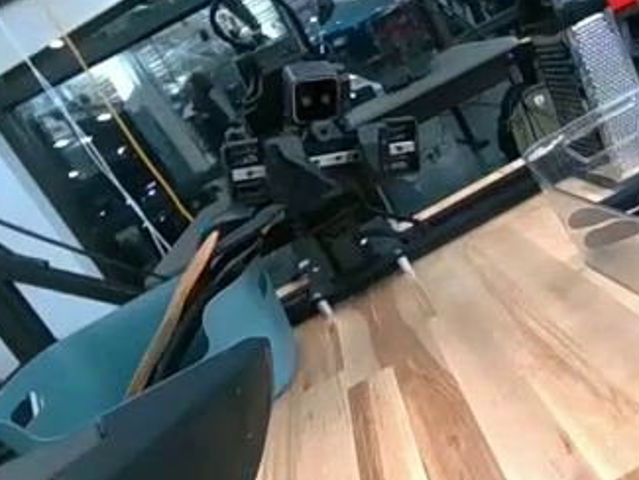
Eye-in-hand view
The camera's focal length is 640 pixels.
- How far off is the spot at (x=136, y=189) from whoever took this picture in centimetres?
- Roughly 369.5 centimeters from the viewpoint.
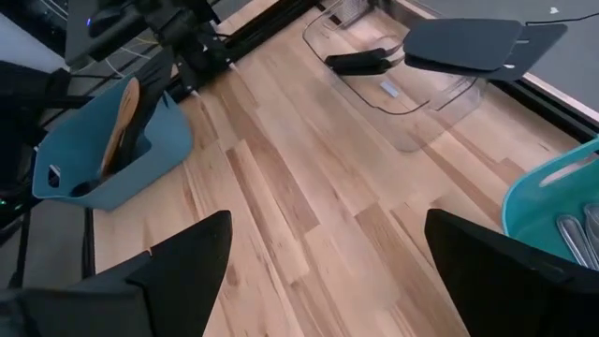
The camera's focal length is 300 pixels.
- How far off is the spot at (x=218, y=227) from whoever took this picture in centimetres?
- Roughly 9.1 centimeters from the viewpoint.
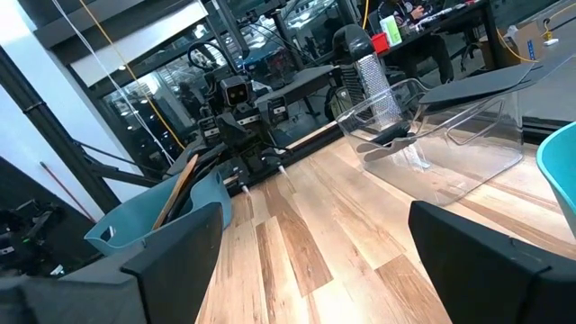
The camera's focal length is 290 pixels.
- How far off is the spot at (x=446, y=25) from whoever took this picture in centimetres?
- Roughly 269.3 centimeters from the viewpoint.
